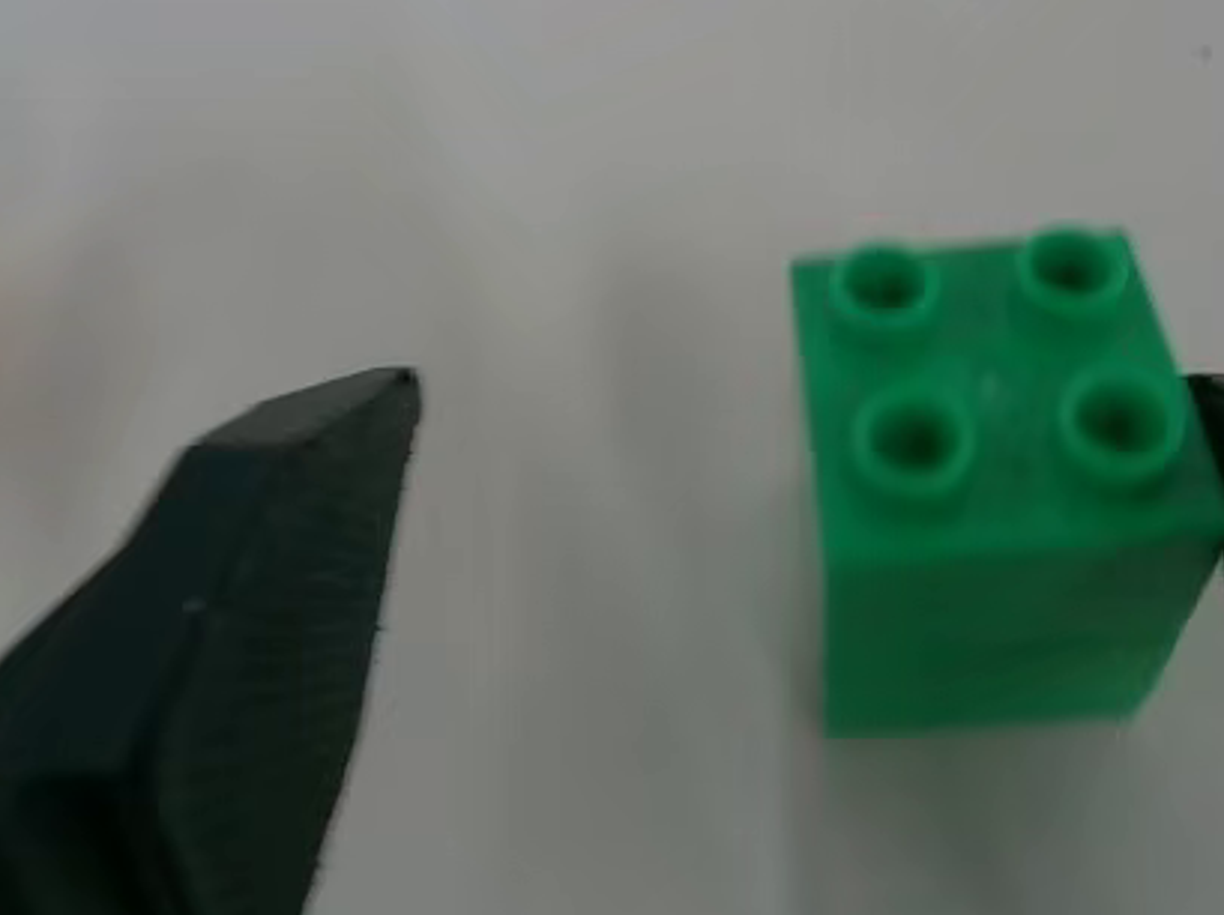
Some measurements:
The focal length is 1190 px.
1. What's the minimum gripper opening that fits around the green cube located at (998, 476)?
The width of the green cube located at (998, 476) is 31 mm.
2. What's the physical length of the green cube located at (998, 476)?
Taking its longest dimension, the green cube located at (998, 476) measures about 48 mm.
3. How far does the camera sit from the green cube located at (998, 476)?
The green cube located at (998, 476) sits 93 mm from the camera.
